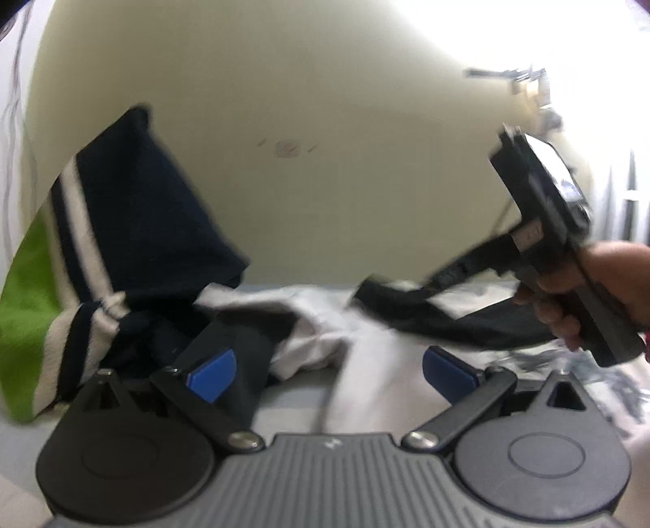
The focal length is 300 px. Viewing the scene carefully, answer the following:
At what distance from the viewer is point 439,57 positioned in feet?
1.457

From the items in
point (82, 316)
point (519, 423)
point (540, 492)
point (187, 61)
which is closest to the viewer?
point (540, 492)

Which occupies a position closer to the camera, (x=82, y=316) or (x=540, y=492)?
(x=540, y=492)

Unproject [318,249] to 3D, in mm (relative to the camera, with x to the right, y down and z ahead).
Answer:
(-17, -48, 533)

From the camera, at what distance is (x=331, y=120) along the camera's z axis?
46.2cm

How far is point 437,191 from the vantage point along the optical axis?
21.03 inches

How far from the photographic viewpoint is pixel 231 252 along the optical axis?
34.6cm

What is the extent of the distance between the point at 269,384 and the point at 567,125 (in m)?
0.810

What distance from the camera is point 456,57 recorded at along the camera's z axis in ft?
1.468

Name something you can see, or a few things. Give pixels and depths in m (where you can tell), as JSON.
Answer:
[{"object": "crumpled white T-shirt", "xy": [325, 325]}, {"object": "green panel", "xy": [28, 291]}, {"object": "beige wall", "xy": [325, 122], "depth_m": 0.462}, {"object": "black garment", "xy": [466, 321]}]

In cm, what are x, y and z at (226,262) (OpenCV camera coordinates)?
(-11.5, -1.7, 33.3)

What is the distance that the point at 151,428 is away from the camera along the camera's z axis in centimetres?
5.7

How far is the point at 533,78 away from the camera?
0.450 meters

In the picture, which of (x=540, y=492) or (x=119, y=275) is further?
(x=119, y=275)

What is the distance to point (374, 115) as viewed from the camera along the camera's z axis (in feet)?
1.537

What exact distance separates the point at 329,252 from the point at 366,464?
0.493 metres

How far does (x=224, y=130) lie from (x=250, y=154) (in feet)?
0.206

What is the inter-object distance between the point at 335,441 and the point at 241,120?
496mm
